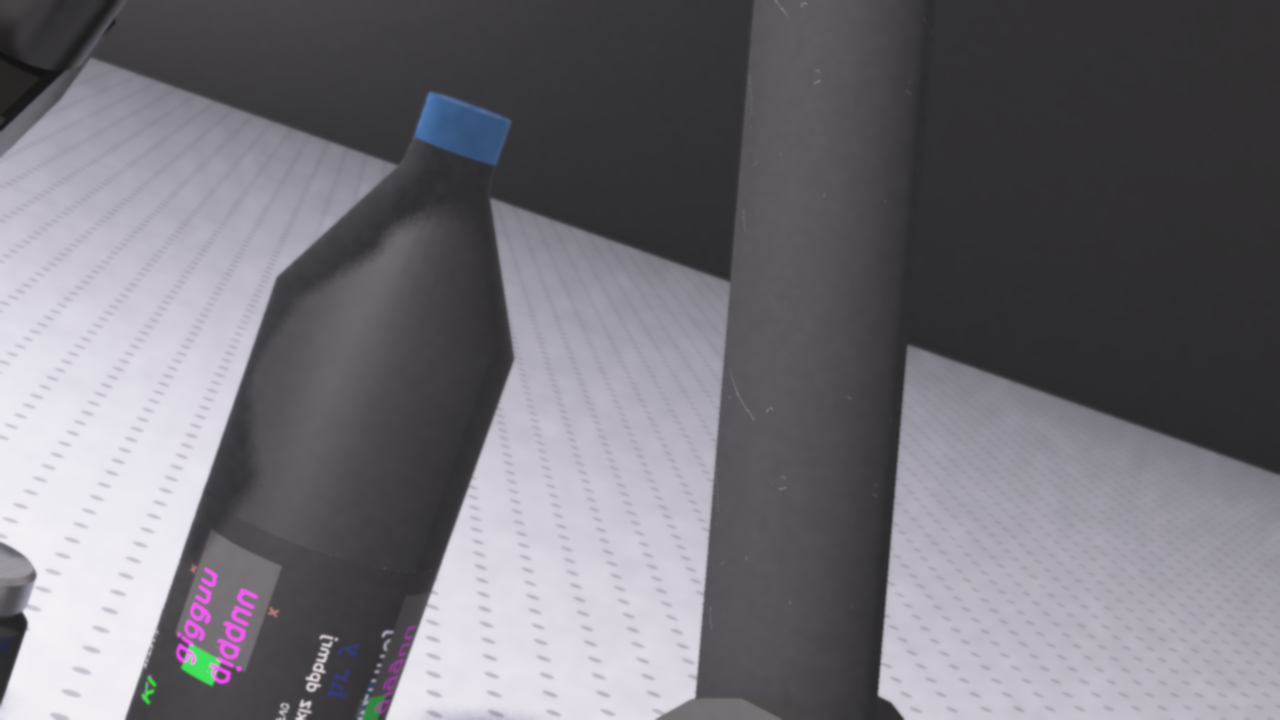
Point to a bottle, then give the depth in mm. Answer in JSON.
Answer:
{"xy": [345, 451], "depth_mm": 808}

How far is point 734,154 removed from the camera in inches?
166.68

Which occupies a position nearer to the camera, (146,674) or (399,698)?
(146,674)

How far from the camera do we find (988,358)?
433.7 centimetres

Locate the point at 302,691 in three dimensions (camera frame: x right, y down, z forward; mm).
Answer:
(-115, 113, 822)

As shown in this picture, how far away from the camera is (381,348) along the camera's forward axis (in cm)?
80.4

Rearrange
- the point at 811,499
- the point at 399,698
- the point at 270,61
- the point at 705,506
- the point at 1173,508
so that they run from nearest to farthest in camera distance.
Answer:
the point at 811,499 < the point at 399,698 < the point at 705,506 < the point at 1173,508 < the point at 270,61

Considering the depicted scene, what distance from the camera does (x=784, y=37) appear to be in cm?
58.3

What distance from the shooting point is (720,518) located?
23.18 inches

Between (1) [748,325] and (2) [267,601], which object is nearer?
(1) [748,325]

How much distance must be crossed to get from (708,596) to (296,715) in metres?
0.28

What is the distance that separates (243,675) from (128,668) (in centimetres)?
31.8

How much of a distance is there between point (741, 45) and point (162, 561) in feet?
9.84

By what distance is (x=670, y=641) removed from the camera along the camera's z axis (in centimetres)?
154.0

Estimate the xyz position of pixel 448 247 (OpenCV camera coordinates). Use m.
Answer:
(-0.065, -0.038, 0.818)

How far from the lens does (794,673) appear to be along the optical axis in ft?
1.89

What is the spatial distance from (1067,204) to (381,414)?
360.9cm

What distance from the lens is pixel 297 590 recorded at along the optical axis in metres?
0.81
